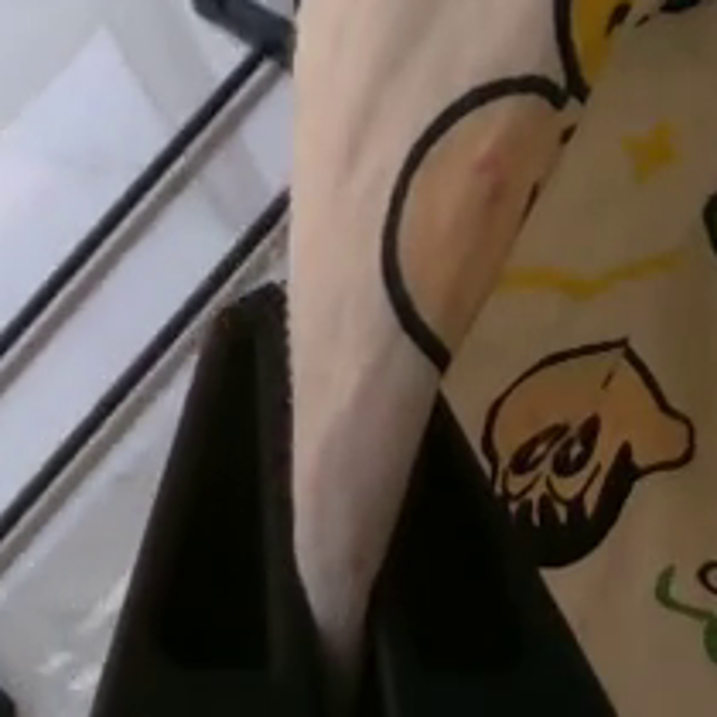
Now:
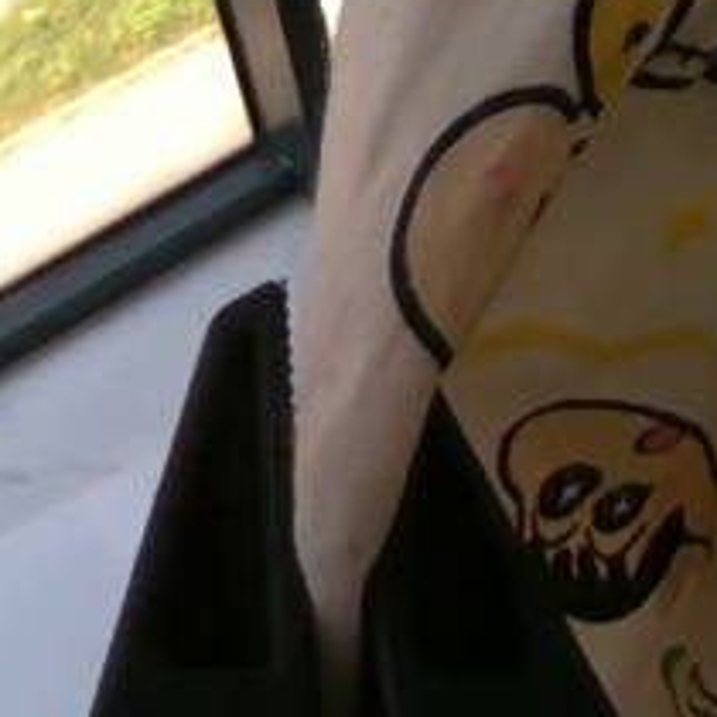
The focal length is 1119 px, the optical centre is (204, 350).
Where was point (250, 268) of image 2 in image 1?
out of view
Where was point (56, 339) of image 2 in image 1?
out of view
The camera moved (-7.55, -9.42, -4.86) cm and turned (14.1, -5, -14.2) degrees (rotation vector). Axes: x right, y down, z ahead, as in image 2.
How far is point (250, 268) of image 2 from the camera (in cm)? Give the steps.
Match in image 1: out of view, so can't triangulate
Depth by eye ≈ 105.4 cm
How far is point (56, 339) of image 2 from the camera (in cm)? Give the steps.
Match in image 1: out of view, so can't triangulate
Depth by eye ≈ 101.5 cm
